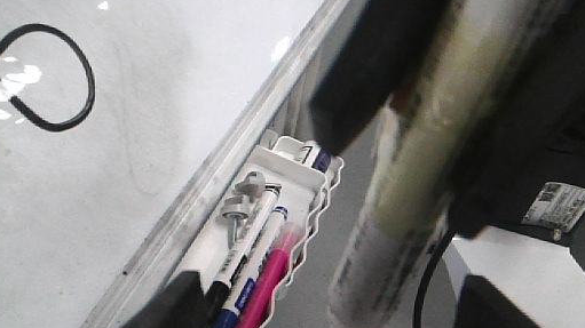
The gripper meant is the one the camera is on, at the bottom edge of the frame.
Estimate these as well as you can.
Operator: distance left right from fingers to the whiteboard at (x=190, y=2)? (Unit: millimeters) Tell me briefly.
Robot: Looks like 82mm to the left.
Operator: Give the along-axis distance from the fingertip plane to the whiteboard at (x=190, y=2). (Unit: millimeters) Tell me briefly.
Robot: Looks like 249mm.
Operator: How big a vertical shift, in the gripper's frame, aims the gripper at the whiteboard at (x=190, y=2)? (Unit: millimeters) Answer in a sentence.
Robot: You need 37mm up.
